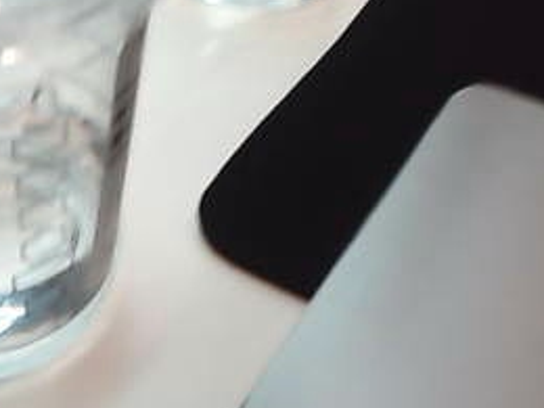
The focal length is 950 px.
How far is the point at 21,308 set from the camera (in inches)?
7.62

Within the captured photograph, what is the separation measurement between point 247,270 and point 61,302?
0.167 ft

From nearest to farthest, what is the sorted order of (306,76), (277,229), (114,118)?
(114,118), (277,229), (306,76)

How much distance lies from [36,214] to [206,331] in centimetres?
6.3

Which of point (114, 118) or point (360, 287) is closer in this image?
point (114, 118)

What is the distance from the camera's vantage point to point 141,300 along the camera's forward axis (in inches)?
8.96

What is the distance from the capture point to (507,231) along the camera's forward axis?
22.5 centimetres

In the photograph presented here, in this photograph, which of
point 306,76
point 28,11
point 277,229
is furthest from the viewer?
point 306,76

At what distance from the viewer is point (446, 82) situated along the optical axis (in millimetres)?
294

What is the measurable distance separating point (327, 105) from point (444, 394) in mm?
112

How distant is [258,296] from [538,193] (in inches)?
2.77

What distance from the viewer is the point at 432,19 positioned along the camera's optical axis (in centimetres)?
32.0

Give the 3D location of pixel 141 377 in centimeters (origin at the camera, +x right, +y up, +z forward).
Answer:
(-2.9, -3.8, 21.1)

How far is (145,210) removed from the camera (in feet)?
0.819

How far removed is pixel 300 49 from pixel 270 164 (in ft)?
0.220

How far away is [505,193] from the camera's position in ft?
0.767

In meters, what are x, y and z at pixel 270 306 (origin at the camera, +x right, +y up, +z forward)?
(0.000, -0.024, 0.230)

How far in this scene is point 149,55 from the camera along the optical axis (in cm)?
30.0

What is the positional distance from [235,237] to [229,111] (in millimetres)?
57

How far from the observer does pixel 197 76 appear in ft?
0.968

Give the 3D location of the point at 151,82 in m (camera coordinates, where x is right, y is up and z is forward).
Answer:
(-0.037, 0.037, 0.290)

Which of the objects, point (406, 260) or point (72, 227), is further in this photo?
point (406, 260)

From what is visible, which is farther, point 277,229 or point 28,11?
point 277,229
